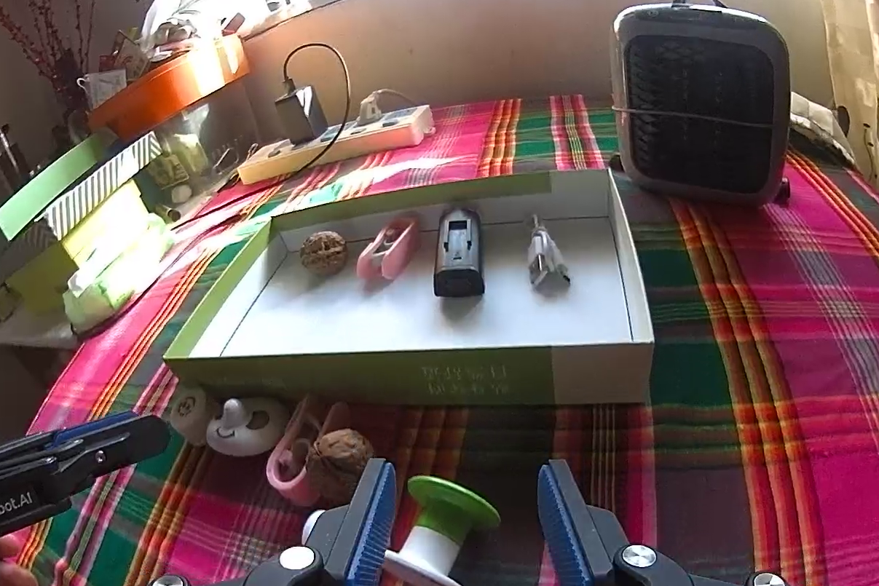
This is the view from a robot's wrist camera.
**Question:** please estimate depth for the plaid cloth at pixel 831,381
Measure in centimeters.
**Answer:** 15.3 cm

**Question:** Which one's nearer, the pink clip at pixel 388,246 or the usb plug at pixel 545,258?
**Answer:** the usb plug

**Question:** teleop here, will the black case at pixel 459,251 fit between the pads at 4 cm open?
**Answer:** yes

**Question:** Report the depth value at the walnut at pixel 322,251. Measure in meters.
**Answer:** 0.270 m

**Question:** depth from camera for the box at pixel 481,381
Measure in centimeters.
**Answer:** 17.5 cm

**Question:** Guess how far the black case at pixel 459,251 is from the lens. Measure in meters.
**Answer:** 0.236 m

